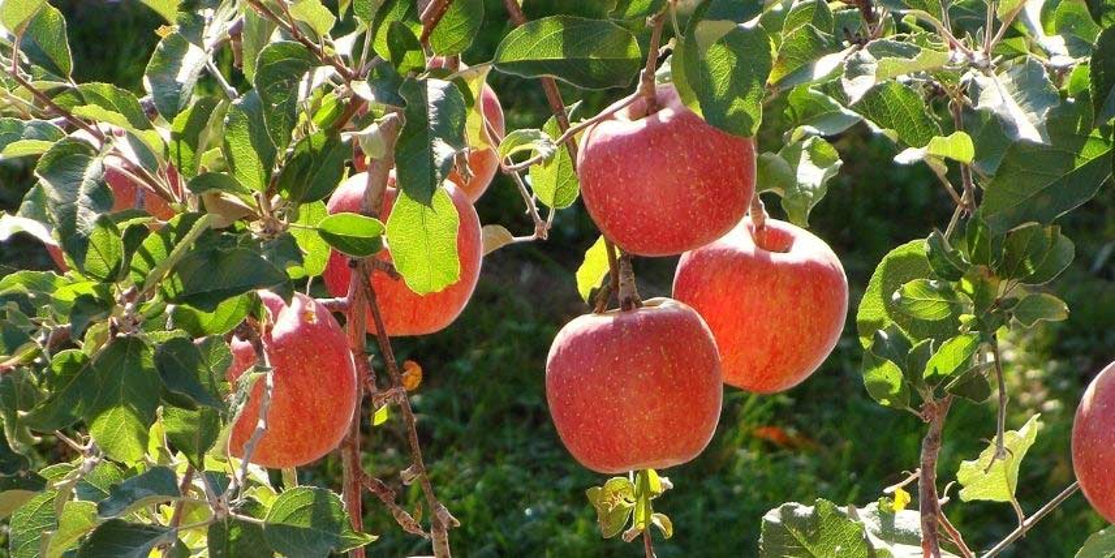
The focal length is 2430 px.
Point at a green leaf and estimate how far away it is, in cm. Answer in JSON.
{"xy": [571, 51], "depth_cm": 108.5}
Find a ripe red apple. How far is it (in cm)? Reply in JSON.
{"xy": [664, 177], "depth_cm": 119.0}
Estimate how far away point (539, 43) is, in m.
1.09
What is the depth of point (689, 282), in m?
1.39
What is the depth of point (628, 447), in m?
1.32
